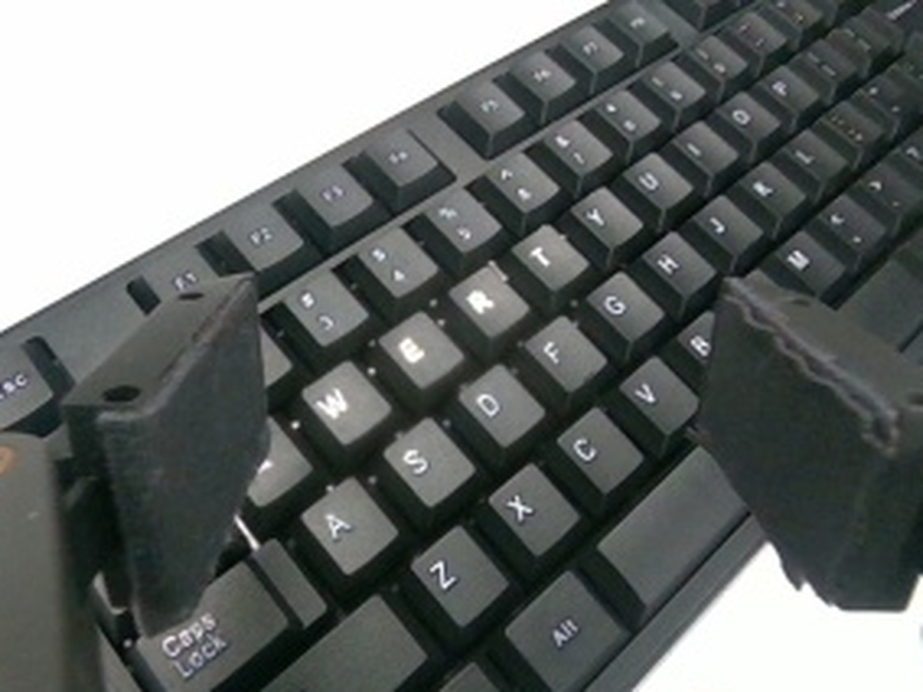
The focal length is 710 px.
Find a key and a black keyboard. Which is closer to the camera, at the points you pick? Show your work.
Key: at (565, 634), depth: about 12.4 cm
Black keyboard: at (843, 148), depth: about 18.6 cm
Compare the depths: 12.4 < 18.6
Closer: key
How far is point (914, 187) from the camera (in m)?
0.182
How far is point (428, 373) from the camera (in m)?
0.140
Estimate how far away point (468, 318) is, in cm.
14.7
